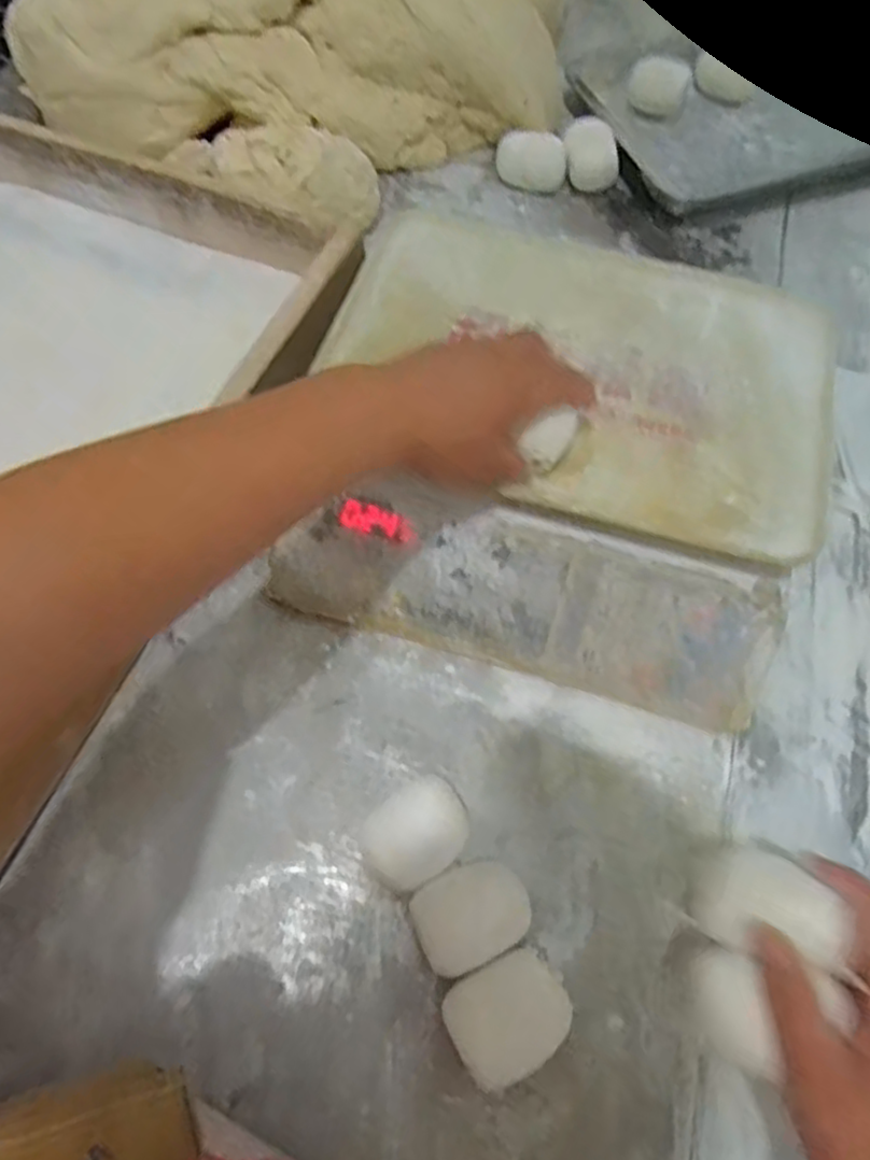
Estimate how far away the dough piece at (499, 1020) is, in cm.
38.9
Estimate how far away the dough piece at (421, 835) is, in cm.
42.4
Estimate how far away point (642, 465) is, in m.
0.47
